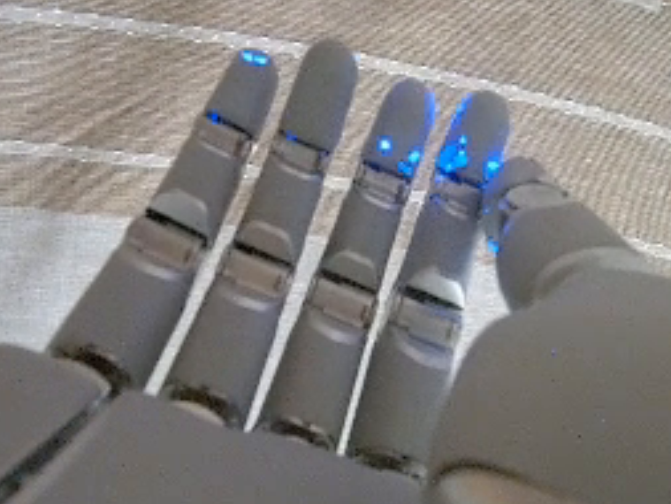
### Tell me the distance between the camera and the point at (428, 3). No need to be exact. Answer in a sentence.
The depth is 55 cm.

### In three-dimensional space, how far apart are the point at (160, 173) and the point at (576, 184)? No need to be exact. Tell me briefly.
Somewhere around 42 cm.

### What's the z-distance of the point at (462, 27) from the camera? No need to be exact. Answer in a sentence.
Its depth is about 56 cm.

### Let me know the depth of the point at (624, 43). No need to be exact. Tell me briefly.
58 cm, roughly.

### How far off is the point at (624, 43) from the point at (462, 27)? No need to be exact. Tell me briefly.
Estimated: 16 cm.

### Checking: how far is the point at (576, 184) from my camera right now? No need to be exact. Answer in a sentence.
I'd estimate 61 cm.

### How far is it from the point at (179, 33) over to the point at (428, 3)? No need to be exact. Answer in a sentence.
I get 23 cm.

### What is the depth value of the point at (659, 147)? No need to be exact. Tell me briefly.
Estimated at 61 cm.

